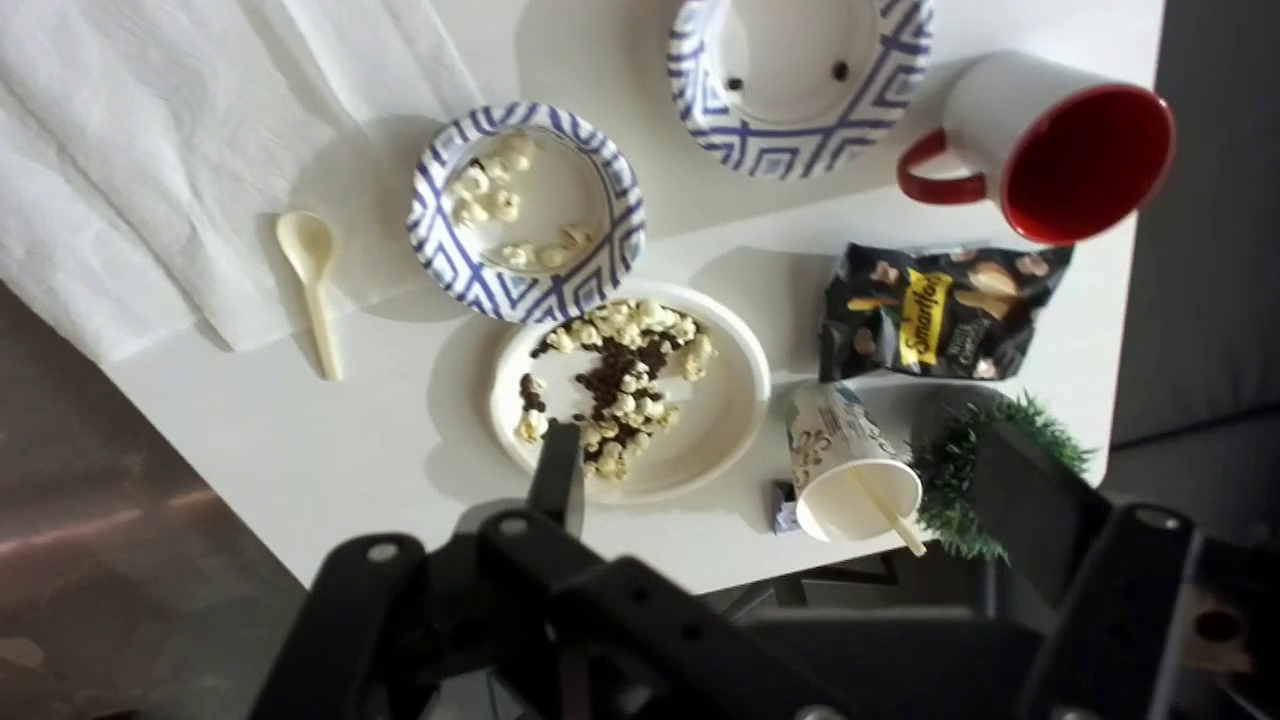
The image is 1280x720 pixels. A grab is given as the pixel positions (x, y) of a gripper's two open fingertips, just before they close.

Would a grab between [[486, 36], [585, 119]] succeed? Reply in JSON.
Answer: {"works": false, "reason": "finger_hits_object"}

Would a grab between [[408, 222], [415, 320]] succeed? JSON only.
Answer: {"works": false, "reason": "finger_hits_object"}

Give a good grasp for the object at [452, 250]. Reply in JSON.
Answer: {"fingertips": [[402, 180], [503, 202]]}

